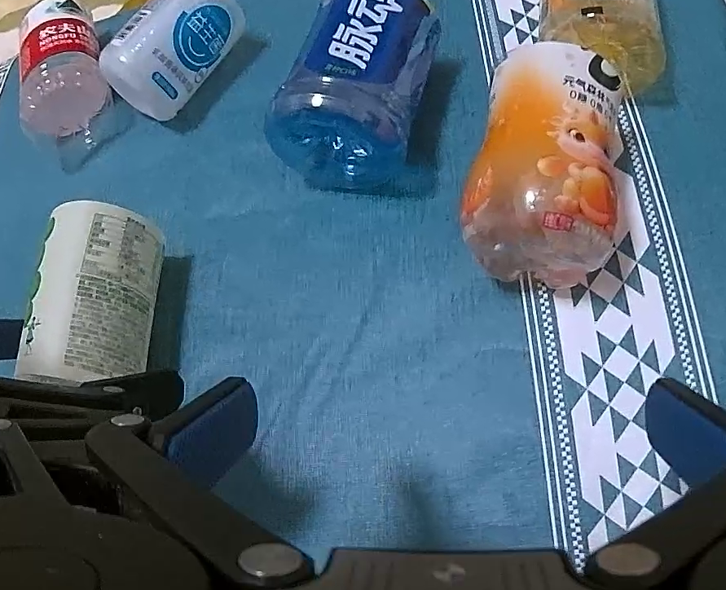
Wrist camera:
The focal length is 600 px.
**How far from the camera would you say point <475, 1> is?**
12 inches.

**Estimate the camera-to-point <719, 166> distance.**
9 inches.

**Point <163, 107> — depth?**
13 inches.

